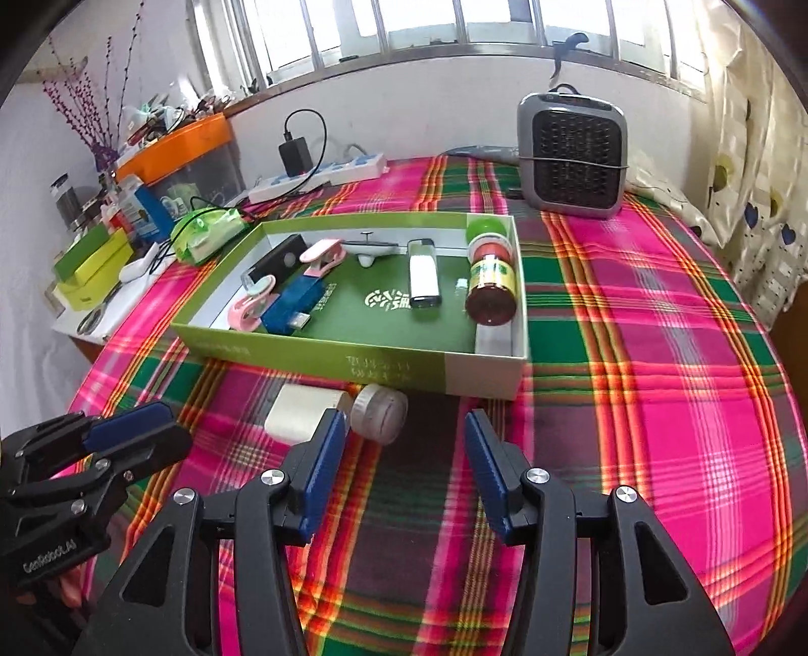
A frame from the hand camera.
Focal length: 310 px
If the camera moved only as far as the white power strip is away, would it still fall short of the white lid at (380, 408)? No
If the arm drove the camera straight at either of the white power strip or the white lid at the same speed, which would leave more time to stop before impact? The white power strip
